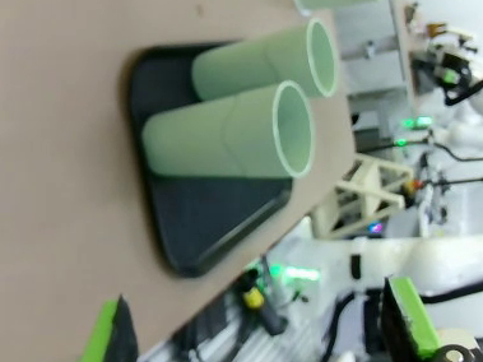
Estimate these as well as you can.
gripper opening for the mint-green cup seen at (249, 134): 7.2 centimetres
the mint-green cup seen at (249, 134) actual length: 16.9 centimetres
